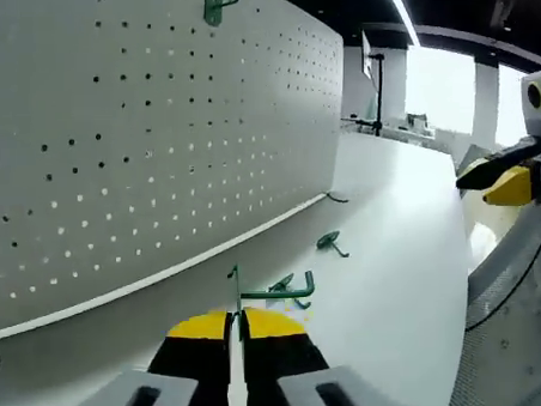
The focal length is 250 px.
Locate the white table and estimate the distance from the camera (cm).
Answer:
(383, 295), 28.7 cm

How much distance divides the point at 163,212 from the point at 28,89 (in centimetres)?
19.1

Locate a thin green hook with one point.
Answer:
(273,295)

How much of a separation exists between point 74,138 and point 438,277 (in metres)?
0.483

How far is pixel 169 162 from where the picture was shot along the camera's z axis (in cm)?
24.7

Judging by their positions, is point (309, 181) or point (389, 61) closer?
point (309, 181)

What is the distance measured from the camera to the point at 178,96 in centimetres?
22.9

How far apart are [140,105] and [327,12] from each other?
4.935 m

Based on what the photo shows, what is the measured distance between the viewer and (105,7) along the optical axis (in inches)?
5.27

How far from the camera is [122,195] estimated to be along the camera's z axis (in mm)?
215

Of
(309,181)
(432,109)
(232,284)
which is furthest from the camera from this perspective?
(432,109)

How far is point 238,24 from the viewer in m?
0.252

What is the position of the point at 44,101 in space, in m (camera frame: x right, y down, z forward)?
(-0.175, -0.080, 0.128)

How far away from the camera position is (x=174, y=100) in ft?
0.744

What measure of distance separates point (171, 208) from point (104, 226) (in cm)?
8.0

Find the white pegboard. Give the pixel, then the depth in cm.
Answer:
(120, 127), 19.2 cm

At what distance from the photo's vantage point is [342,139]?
1.490 meters

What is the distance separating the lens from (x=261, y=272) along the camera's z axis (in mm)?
321

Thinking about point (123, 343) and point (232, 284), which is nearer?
point (123, 343)

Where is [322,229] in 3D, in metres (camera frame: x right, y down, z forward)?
(0.093, 0.046, 0.441)
